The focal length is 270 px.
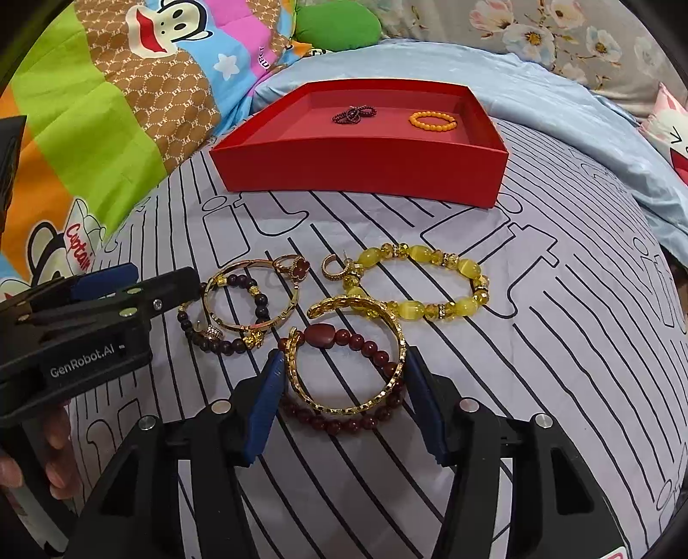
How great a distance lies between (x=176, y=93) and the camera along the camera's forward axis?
27.0 cm

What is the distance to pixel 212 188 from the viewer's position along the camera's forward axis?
0.243m

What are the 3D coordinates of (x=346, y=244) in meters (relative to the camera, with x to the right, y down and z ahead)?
(0.001, -0.029, 0.172)

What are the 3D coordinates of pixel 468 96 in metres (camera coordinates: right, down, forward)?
(0.161, -0.252, 0.254)

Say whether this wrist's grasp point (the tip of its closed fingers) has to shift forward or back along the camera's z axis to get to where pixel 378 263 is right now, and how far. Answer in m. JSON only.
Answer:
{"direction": "forward", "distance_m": 0.031}

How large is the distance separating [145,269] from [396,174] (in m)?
0.225

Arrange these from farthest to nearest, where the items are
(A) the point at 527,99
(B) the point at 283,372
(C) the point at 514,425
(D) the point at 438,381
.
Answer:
(A) the point at 527,99, (B) the point at 283,372, (D) the point at 438,381, (C) the point at 514,425

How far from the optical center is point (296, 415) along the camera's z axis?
115 mm

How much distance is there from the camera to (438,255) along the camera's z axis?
151mm

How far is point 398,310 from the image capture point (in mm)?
138

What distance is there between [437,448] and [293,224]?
169 millimetres

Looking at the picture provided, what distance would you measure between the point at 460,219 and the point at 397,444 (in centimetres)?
15.0

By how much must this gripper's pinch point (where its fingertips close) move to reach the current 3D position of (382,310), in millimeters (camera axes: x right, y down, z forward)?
(18, -26, 7)

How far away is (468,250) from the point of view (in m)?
0.158

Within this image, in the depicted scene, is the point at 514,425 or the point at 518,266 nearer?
the point at 514,425

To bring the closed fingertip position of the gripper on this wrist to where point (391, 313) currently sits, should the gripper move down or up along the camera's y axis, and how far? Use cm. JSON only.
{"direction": "up", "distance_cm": 2.4}

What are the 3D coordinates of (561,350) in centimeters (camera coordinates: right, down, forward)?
(12.3, 3.5, 11.1)

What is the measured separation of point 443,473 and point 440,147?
0.599 ft

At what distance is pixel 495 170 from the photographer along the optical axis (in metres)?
0.146

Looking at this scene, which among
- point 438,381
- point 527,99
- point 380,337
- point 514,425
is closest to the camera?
point 514,425

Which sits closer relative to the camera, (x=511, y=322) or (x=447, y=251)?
(x=511, y=322)

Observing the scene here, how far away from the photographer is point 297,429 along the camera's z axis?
113 millimetres

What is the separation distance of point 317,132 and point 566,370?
0.337 metres

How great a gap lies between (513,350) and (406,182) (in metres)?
0.133

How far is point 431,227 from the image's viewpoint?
0.171m

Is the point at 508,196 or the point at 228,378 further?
the point at 508,196

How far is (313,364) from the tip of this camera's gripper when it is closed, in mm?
17
